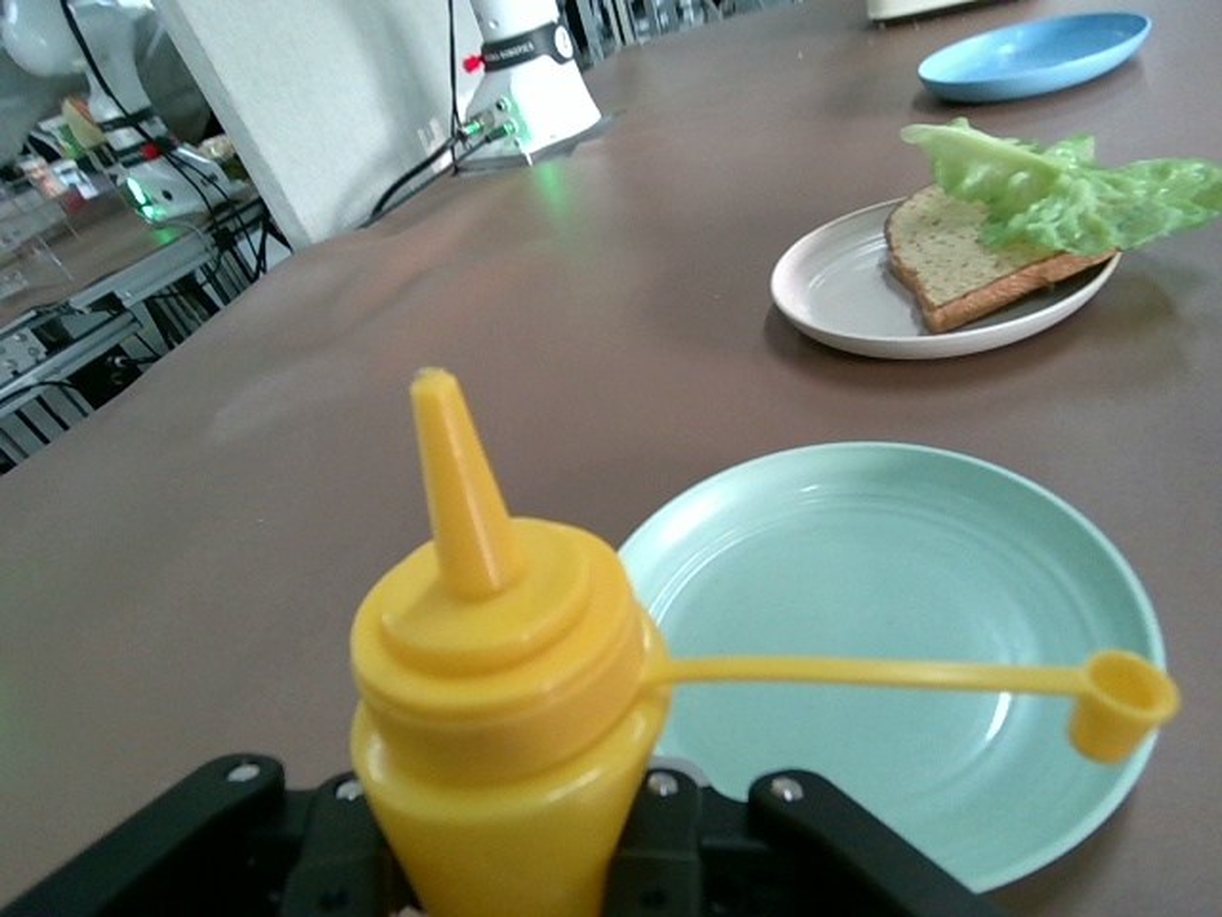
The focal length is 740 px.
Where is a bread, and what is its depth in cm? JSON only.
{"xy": [961, 281], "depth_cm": 42.2}
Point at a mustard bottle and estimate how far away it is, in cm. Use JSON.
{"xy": [506, 725], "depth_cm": 9.1}
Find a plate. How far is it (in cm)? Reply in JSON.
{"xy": [842, 549], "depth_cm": 31.8}
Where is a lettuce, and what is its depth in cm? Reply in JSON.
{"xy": [1045, 195], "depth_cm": 41.6}
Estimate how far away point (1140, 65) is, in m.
0.669
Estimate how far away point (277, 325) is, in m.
0.798
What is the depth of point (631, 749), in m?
0.101
